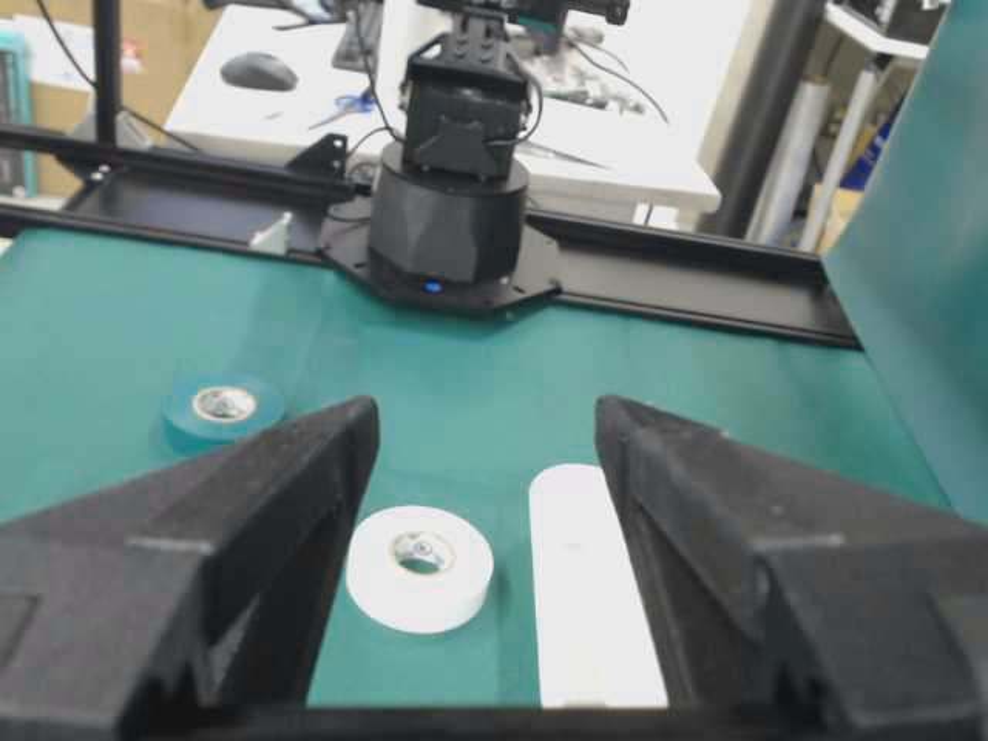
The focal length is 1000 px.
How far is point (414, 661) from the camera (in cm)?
49.0
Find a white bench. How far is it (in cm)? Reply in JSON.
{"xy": [618, 155], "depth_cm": 133.6}
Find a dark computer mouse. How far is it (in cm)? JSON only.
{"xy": [258, 70], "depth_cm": 133.5}
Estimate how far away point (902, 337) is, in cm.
79.8
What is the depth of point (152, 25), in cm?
263.0
